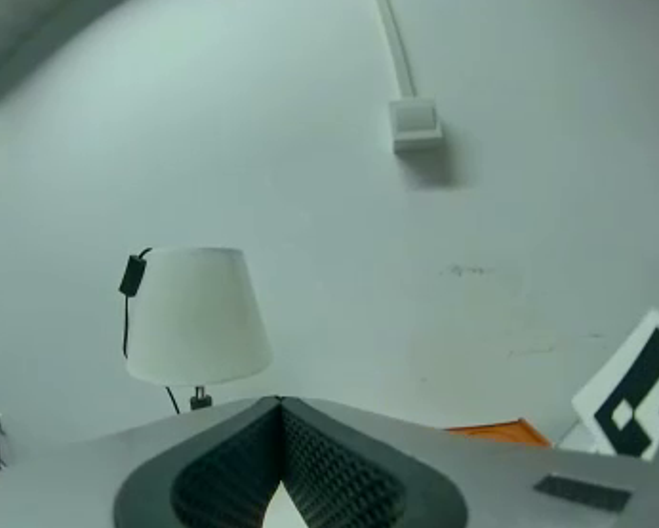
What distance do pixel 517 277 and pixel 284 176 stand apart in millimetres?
470

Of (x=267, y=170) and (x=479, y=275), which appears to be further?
(x=267, y=170)

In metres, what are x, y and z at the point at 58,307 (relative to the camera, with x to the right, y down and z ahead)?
(-0.840, 0.147, 0.658)

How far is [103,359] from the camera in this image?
613mm

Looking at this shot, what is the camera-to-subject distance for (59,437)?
64.3 cm

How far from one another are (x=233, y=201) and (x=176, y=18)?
26.94 inches

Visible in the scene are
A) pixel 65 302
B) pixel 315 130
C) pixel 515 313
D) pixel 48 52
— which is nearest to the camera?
pixel 515 313

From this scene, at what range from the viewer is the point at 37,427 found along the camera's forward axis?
67.0 centimetres

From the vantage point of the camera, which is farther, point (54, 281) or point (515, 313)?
point (54, 281)

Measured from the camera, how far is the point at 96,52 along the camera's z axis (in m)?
0.701

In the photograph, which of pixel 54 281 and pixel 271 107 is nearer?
pixel 271 107

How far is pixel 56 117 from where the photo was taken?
71.8 centimetres

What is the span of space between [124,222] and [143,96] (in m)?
0.374

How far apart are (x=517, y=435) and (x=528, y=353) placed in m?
0.158

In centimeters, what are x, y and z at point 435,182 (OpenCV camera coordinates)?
(19.4, -14.6, 50.7)

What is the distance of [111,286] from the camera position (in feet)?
2.027

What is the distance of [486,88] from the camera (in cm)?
49.6

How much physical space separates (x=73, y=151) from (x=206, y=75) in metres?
0.550

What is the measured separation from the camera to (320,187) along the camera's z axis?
54.1 centimetres

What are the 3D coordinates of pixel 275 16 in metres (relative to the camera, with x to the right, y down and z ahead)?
(-0.114, -0.626, 0.578)

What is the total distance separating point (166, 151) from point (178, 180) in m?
0.094

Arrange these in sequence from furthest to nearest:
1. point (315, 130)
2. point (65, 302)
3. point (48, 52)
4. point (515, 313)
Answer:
1. point (48, 52)
2. point (65, 302)
3. point (315, 130)
4. point (515, 313)

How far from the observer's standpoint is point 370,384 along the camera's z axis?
50.7cm
